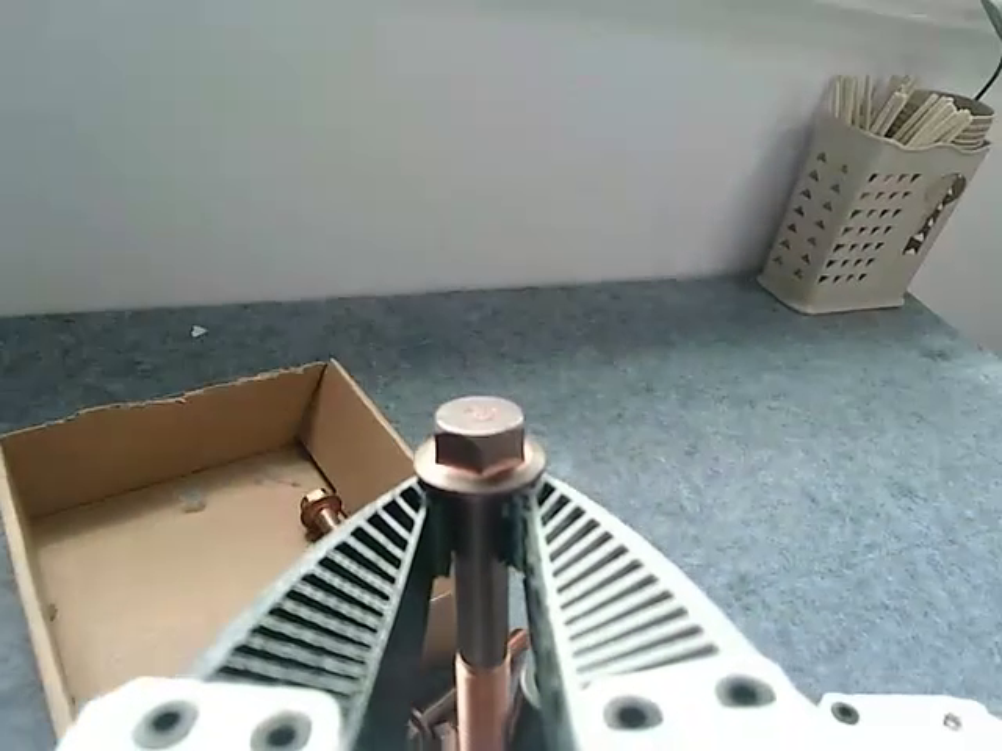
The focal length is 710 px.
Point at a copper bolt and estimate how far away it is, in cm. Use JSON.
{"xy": [321, 509], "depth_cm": 33.2}
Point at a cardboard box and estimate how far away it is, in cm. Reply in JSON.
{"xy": [151, 512], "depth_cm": 33.0}
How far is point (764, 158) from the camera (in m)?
0.607
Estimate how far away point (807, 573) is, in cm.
38.1
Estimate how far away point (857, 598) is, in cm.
37.3
